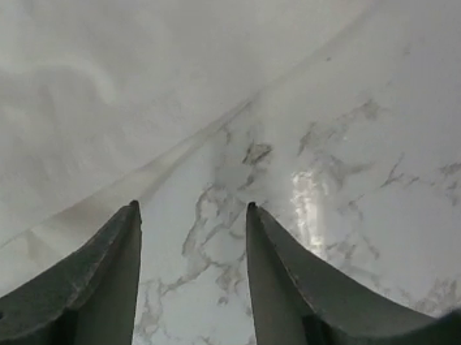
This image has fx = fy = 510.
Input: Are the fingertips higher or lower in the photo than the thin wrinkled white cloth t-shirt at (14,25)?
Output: Lower
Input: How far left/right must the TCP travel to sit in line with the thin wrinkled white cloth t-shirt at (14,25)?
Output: Left 7.7 centimeters
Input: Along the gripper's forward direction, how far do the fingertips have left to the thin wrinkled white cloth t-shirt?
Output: 10.2 centimeters
